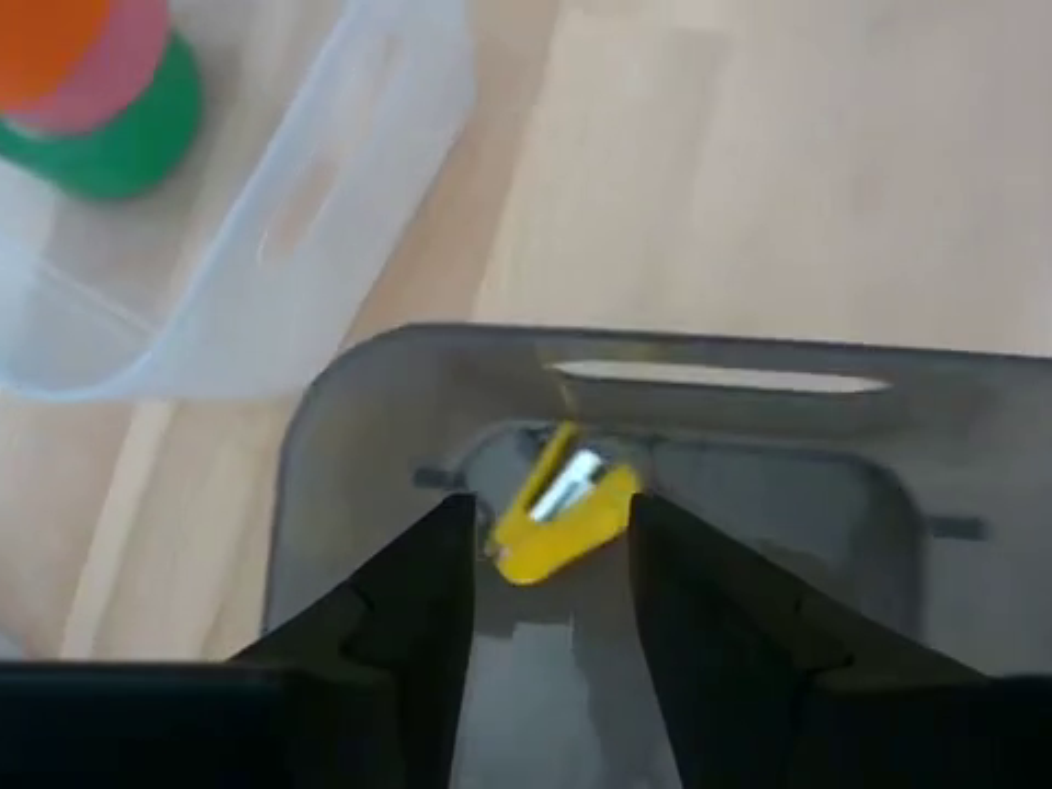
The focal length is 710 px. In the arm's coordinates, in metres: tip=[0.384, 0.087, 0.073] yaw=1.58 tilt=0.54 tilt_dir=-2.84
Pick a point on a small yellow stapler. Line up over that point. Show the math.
Small yellow stapler: pixel (568, 513)
Spot straight below the gripper: (573, 525)
Offset right in the image ≈ -0.002 m
Offset up in the image ≈ 0.002 m
Image right, in the arm's axes = (cos(yaw), sin(yaw)) = (cos(1.58), sin(1.58)) = (-0.009, 1.000)
Image up, in the arm's axes = (-sin(yaw), cos(yaw)) = (-1.000, -0.009)
Move = offset right × image right + offset up × image up = -0.002 × (-0.009, 1.000) + 0.002 × (-1.000, -0.009) = (-0.002, -0.002) m
Goal = tip + move = (0.384, 0.087) + (-0.002, -0.002) = (0.382, 0.085) m
Distance to move = √((-0.002)² + (-0.002)²) = 0.003 m
Lined up to begin with (within 0.02 m)? 0.003 < 0.02, so yes
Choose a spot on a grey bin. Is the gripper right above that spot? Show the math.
Grey bin: pixel (956, 492)
Spot straight below the gripper: (573, 525)
Offset right in the image ≈ 0.093 m
Offset up in the image ≈ 0.007 m
Image right, in the arm's axes = (cos(yaw), sin(yaw)) = (cos(1.58), sin(1.58)) = (-0.009, 1.000)
Image up, in the arm's axes = (-sin(yaw), cos(yaw)) = (-1.000, -0.009)
Move = offset right × image right + offset up × image up = 0.093 × (-0.009, 1.000) + 0.007 × (-1.000, -0.009) = (-0.008, 0.093) m
Goal = tip + move = (0.384, 0.087) + (-0.008, 0.093) = (0.376, 0.180) m
Distance to move = √((-0.008)² + 0.093²) = 0.093 m
Lined up (within 0.02 m)? 0.093 ≥ 0.02, so no
